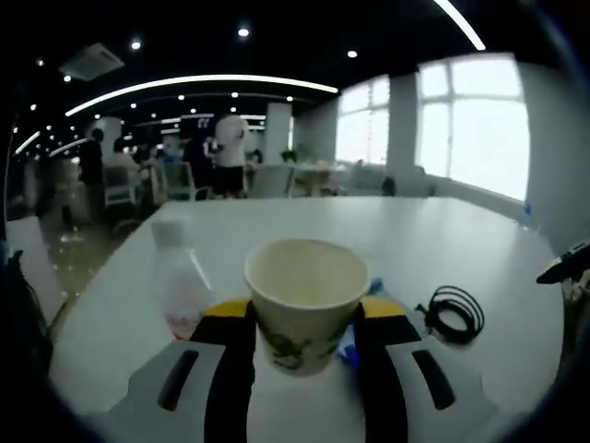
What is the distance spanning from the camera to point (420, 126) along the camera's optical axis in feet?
7.413

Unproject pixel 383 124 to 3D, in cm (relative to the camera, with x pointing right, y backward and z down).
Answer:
(144.4, -299.7, -164.0)

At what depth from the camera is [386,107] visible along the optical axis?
9.360 ft

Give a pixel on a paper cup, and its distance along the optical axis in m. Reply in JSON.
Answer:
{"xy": [306, 300], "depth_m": 0.115}

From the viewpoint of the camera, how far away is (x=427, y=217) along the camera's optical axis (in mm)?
774

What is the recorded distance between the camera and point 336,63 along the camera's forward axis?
2974 mm

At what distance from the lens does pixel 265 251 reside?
0.107 m

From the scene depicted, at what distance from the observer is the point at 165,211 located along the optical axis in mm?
632

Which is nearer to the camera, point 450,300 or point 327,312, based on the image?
point 327,312

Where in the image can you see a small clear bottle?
(177, 291)

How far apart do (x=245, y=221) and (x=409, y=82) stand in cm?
322.6

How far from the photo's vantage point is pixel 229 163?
2209 millimetres

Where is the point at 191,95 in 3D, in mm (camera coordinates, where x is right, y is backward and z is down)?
(-2801, -3639, -3036)

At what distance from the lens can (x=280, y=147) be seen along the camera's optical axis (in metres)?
5.554

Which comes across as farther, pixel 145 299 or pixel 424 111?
pixel 424 111

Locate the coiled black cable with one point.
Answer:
(454,314)

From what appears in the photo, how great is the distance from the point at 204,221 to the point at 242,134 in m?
1.952

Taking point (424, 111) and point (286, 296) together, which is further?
point (424, 111)

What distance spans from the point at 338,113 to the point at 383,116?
5.056 feet

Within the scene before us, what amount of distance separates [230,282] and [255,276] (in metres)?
0.242

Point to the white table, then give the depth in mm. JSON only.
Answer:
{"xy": [406, 245], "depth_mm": 486}
